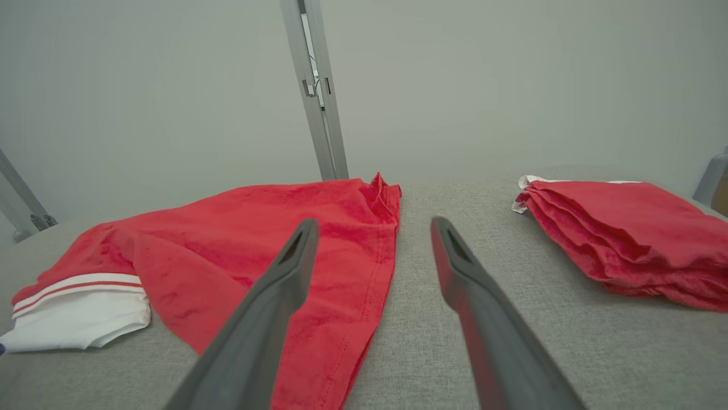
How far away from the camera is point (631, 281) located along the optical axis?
0.613ft

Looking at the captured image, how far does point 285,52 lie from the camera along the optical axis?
613 millimetres

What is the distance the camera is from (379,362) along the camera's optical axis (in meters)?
0.19

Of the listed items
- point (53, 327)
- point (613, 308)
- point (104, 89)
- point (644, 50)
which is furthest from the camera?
point (104, 89)

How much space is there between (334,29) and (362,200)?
44.5cm

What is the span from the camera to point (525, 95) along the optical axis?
62.2cm

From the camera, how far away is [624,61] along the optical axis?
1.875 feet

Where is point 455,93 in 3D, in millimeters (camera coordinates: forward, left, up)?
(632, -212, 252)

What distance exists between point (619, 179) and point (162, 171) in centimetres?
102.0

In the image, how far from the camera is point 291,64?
626mm

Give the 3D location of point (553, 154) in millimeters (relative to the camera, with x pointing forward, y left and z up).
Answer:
(686, -478, 126)

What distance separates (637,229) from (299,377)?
27.1 centimetres

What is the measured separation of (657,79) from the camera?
0.58m

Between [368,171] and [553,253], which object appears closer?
[553,253]

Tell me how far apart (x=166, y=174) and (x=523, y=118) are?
95.8cm

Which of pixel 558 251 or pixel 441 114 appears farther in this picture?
pixel 441 114

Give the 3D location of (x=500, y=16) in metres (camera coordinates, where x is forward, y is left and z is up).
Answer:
(0.551, -0.280, 0.380)

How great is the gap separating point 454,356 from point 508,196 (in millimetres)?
235

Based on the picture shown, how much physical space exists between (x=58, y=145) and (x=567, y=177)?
48.78 inches

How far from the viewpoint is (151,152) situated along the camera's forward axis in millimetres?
761

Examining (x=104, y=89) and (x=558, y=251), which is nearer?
(x=558, y=251)

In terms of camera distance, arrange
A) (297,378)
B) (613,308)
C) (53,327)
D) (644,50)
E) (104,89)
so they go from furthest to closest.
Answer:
1. (104,89)
2. (644,50)
3. (53,327)
4. (613,308)
5. (297,378)

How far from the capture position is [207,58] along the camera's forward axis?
2.066ft
